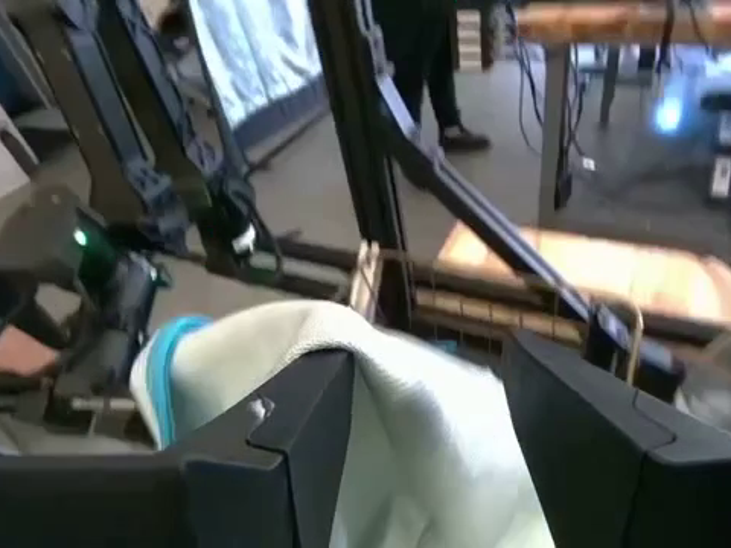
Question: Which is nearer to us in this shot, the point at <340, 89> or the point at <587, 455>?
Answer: point at <587, 455>

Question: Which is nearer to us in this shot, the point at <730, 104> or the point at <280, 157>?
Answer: point at <730, 104>

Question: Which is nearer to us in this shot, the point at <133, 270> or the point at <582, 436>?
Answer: point at <582, 436>

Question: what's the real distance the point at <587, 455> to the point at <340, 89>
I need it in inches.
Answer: 13.8

